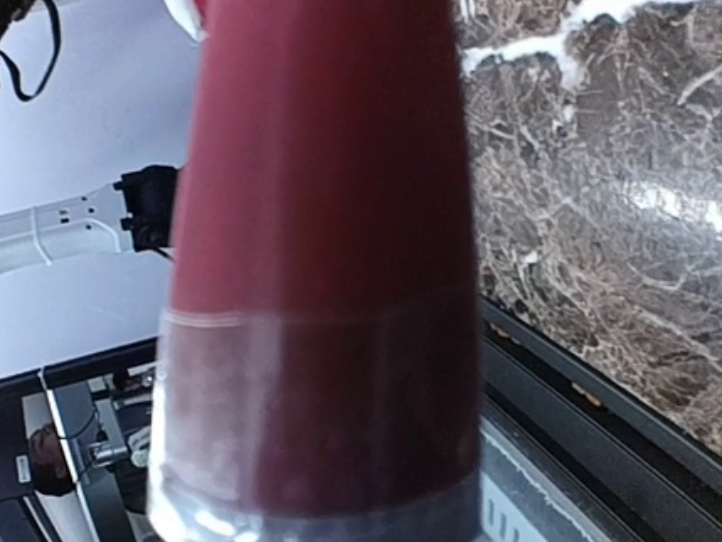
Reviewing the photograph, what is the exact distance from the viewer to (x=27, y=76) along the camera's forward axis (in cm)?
67.0

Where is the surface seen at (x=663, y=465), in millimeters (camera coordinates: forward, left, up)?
(150, -92, -56)

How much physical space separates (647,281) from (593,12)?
0.243 feet

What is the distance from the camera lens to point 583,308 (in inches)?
6.91

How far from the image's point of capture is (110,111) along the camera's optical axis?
73.3cm

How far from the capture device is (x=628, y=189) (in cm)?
14.5

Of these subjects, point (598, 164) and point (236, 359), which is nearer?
point (236, 359)

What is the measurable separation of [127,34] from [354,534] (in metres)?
0.804

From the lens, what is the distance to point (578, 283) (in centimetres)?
17.5

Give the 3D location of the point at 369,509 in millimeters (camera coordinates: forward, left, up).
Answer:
(60, -1, -26)

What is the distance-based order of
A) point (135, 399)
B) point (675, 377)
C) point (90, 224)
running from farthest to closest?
point (135, 399), point (90, 224), point (675, 377)

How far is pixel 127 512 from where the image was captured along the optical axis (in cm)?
100.9

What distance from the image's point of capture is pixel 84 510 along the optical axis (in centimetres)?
88.9

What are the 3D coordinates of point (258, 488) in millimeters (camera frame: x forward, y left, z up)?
(59, 11, -24)

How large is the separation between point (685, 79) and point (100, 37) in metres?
0.770

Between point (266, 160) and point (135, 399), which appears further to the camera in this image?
point (135, 399)

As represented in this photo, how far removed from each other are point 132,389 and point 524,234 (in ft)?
3.071

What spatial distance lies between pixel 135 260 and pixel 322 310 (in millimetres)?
823

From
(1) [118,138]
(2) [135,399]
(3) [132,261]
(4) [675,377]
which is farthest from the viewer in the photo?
(2) [135,399]

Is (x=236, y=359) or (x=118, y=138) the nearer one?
(x=236, y=359)

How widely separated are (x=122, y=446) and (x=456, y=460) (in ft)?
3.401

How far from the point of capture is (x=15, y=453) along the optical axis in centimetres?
86.7

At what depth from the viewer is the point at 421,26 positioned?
0.065m
